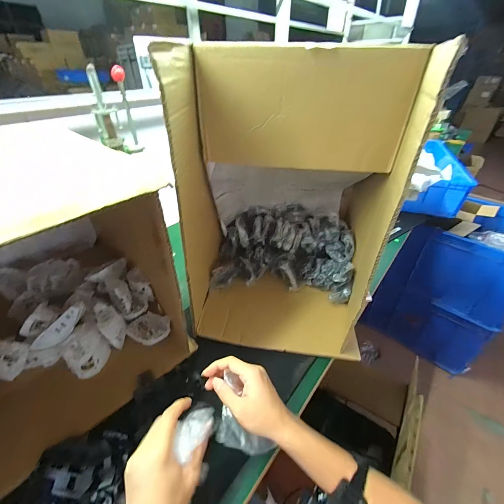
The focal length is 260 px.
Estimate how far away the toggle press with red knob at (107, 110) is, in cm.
79.2
